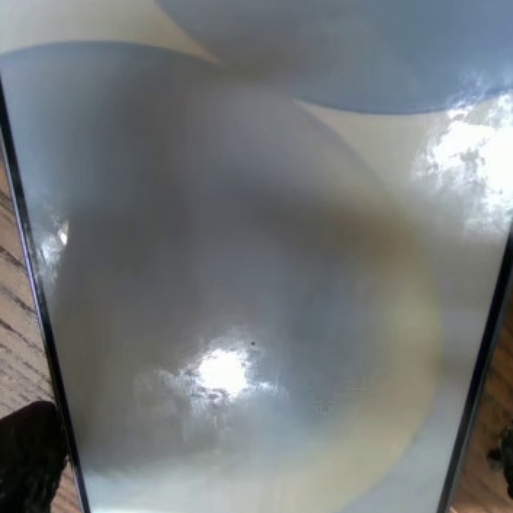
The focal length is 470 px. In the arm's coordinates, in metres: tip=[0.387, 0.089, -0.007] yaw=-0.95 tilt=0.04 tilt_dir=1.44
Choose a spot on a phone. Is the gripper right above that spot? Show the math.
Phone: pixel (275, 151)
Going straight down, the gripper lands at: (290, 429)
Offset right in the image ≈ -0.002 m
Offset up in the image ≈ 0.057 m
Image right, in the arm's axes = (cos(yaw), sin(yaw)) = (cos(-0.95), sin(-0.95)) = (0.582, -0.813)
Image up, in the arm's axes = (-sin(yaw), cos(yaw)) = (0.813, 0.582)
Move = offset right × image right + offset up × image up = -0.002 × (0.582, -0.813) + 0.057 × (0.813, 0.582) = (0.045, 0.035) m
Target = tip + move = (0.387, 0.089) + (0.045, 0.035) = (0.432, 0.124) m
Length of the move = √(0.045² + 0.035²) = 0.057 m
Lined up (within 0.02 m)? 0.057 ≥ 0.02, so no
